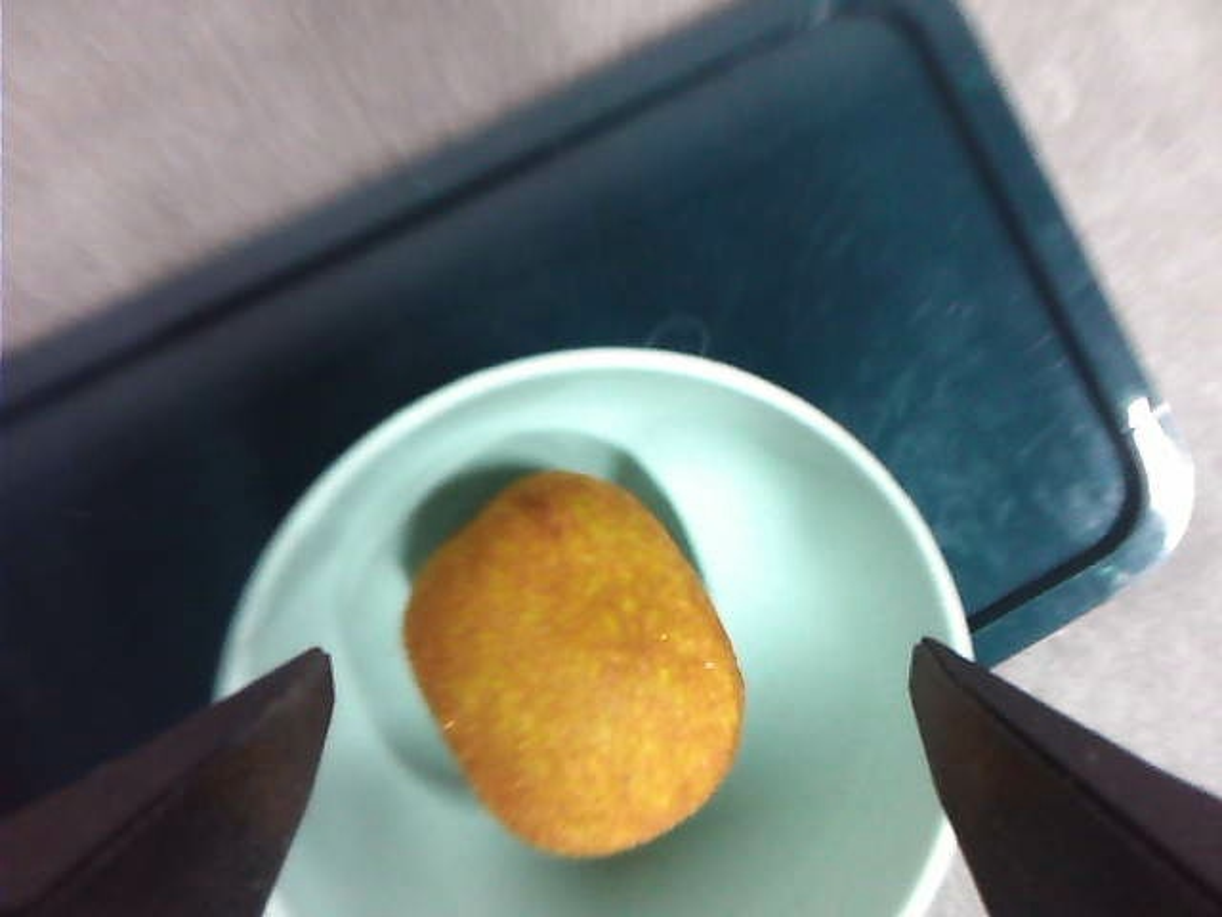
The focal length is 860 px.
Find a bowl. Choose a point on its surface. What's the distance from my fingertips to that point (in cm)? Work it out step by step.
Where the fingertips would meet: pixel (632, 667), depth ~ 12.3 cm
Bowl: pixel (816, 558), depth ~ 17.9 cm
Forward = object depth - fingertip depth = 17.9 - 12.3 = 5.6 cm
Right of the fingertips ~ 3.8 cm
Down from the fingertips ~ -0.9 cm
Straight-line distance = sqrt(forward**2 + right**2 + down**2) = sqrt(5.6**2 + 3.8**2 + (-0.9)**2) = 6.8 cm
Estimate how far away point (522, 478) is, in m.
0.172
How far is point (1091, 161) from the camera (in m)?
0.218
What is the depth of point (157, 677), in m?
0.188
